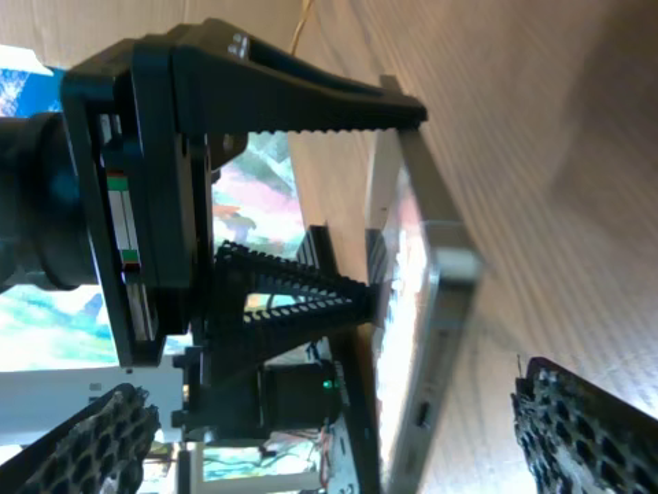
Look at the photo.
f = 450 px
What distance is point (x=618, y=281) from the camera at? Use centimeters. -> ~20.6 centimeters
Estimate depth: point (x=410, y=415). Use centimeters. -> ~9.2 centimeters
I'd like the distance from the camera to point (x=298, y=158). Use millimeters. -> ~677 millimeters
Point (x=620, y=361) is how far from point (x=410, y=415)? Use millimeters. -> ~161 millimeters
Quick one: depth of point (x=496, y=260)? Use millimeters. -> ~279 millimeters
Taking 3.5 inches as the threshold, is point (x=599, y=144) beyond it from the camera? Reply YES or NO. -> YES
